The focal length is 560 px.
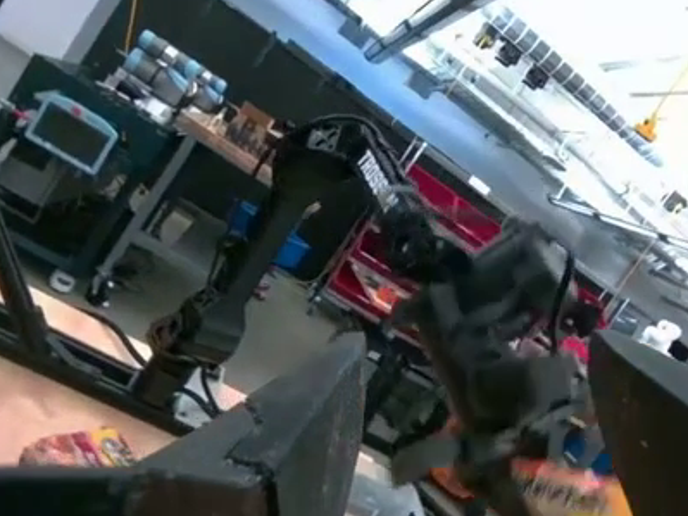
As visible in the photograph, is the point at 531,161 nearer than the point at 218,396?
No

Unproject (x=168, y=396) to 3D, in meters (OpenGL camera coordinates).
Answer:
(-0.212, -0.169, -0.720)

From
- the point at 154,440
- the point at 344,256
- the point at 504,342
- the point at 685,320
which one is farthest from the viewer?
the point at 685,320

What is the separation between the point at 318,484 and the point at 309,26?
5.145 meters

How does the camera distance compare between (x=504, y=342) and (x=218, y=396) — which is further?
(x=218, y=396)

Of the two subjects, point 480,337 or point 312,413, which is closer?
point 312,413

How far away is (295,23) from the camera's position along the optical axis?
479.1 cm

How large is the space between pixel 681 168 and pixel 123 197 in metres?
4.345

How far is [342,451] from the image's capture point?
0.088 m

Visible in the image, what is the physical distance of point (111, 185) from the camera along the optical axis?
2.794 meters

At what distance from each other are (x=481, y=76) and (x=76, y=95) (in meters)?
3.373

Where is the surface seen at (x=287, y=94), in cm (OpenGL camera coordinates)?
(-42.1, 126.1, -439.8)

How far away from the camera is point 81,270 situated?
2798mm

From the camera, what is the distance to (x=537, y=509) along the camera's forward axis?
1.215ft

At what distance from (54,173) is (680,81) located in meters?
3.960

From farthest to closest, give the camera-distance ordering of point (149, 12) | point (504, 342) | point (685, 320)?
point (685, 320)
point (149, 12)
point (504, 342)

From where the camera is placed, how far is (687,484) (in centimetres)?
6.8

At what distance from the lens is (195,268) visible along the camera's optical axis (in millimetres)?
3005

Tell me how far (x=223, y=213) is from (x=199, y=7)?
1.658 meters

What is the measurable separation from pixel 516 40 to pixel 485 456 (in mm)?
4378

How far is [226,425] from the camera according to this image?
70mm

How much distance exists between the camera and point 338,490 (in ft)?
0.285

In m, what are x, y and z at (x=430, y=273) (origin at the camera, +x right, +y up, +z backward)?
(0.072, -0.013, -0.456)
